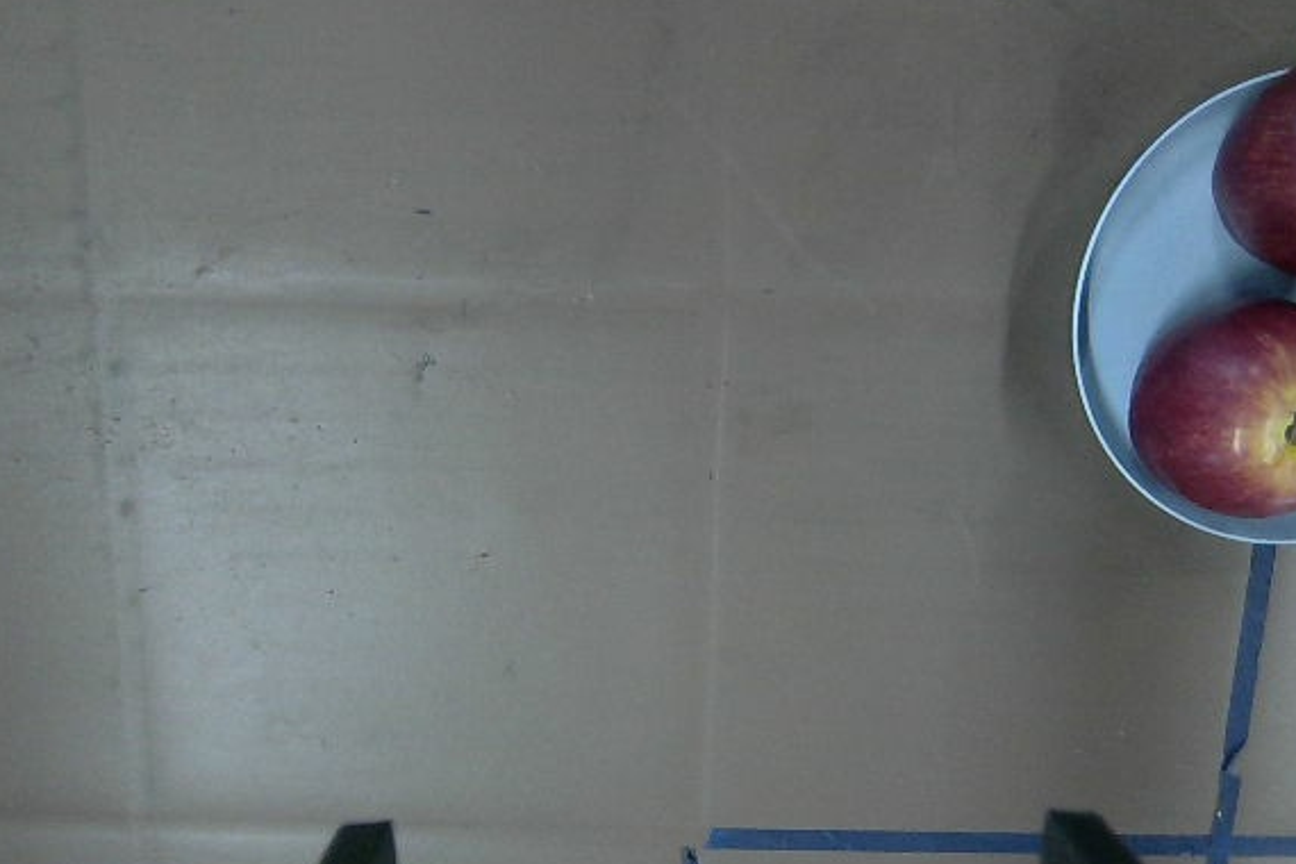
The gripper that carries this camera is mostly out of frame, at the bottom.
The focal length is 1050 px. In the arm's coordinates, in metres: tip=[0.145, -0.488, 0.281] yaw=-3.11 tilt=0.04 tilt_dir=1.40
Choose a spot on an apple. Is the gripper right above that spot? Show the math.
Apple: pixel (1244, 403)
Going straight down, the gripper lands at: (671, 511)
Offset right in the picture: about 0.196 m
Offset up in the picture: about 0.048 m
Picture right, in the arm's axes = (cos(yaw), sin(yaw)) = (cos(-3.11), sin(-3.11)) = (-1.000, -0.032)
Picture up, in the arm's axes = (-sin(yaw), cos(yaw)) = (0.032, -1.000)
Move = offset right * picture right + offset up * picture up = 0.196 * (-1.000, -0.032) + 0.048 * (0.032, -1.000) = (-0.194, -0.054) m
New position = tip + move = (0.145, -0.488) + (-0.194, -0.054) = (-0.049, -0.542) m
Distance to move = sqrt((-0.194)^2 + (-0.054)^2) = 0.201 m
Lined up (within 0.02 m)? 0.201 >= 0.02, so no
